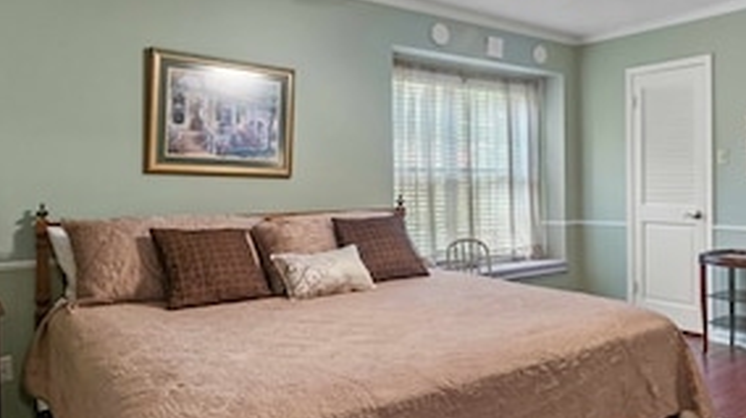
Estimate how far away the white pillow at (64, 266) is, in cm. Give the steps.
Edges: (55, 224), (73, 301)
Actual size ~ 35.6 cm
Size in pixels = sqrt((73 - 55)**2 + (301 - 224)**2) = 79 px
Focal length ~ 660 px
Depth = focal length * actual size / size in pixels = 660 * 35.6 / 79 = 297.4 cm
